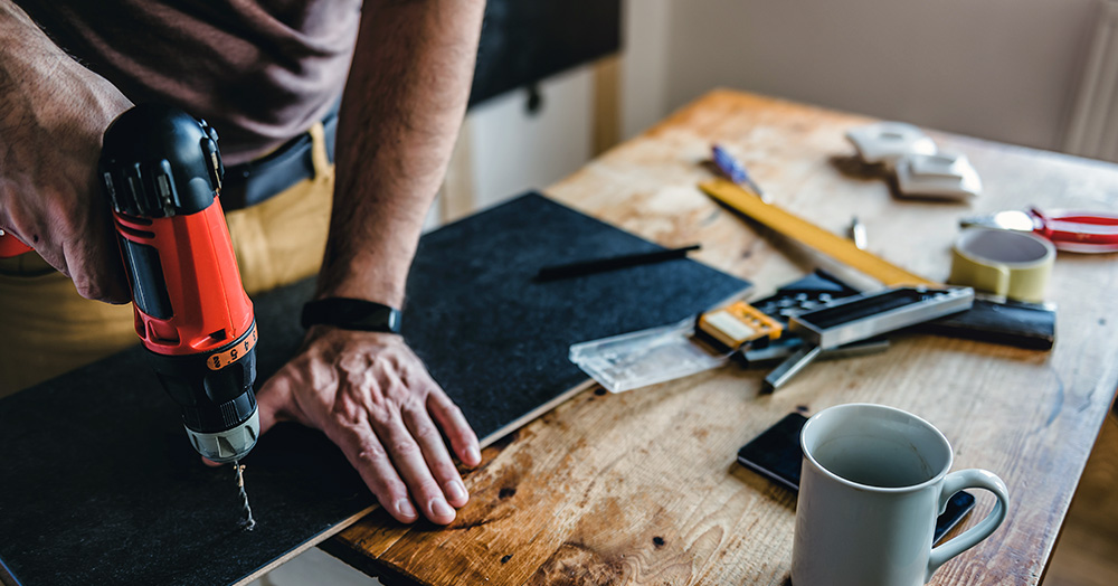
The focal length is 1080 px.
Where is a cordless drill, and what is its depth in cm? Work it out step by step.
Position in the image: (185, 272)
Edge pixels: (144, 104), (231, 460)
Size in pixels = √((231 - 144)² + (460 - 104)²) = 366 px
Physical size ≈ 20.5 cm
Depth = focal length · physical size / size in pixels = 1080 · 20.5 / 366 = 60.5 cm
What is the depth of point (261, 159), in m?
0.960
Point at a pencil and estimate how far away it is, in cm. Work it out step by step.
Position in the image: (610, 264)
Edge pixels: (537, 275), (700, 246)
Size in pixels = √((700 - 537)² + (275 - 246)²) = 166 px
Physical size ≈ 14.8 cm
Depth = focal length · physical size / size in pixels = 1080 · 14.8 / 166 = 96.3 cm
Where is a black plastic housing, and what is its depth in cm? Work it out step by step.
Position in the image: (163, 171)
Edge pixels: (101, 153), (224, 172)
Size in pixels = √((224 - 101)² + (172 - 153)²) = 124 px
Physical size ≈ 6.7 cm
Depth = focal length · physical size / size in pixels = 1080 · 6.7 / 124 = 58.4 cm
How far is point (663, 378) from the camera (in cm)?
82.1
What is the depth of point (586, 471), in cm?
73.6
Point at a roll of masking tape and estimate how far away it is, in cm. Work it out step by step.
Position in the image: (1003, 263)
Edge pixels: (951, 255), (1051, 271)
Size in pixels = √((1051 - 951)² + (271 - 255)²) = 101 px
Physical size ≈ 8.5 cm
Depth = focal length · physical size / size in pixels = 1080 · 8.5 / 101 = 90.9 cm
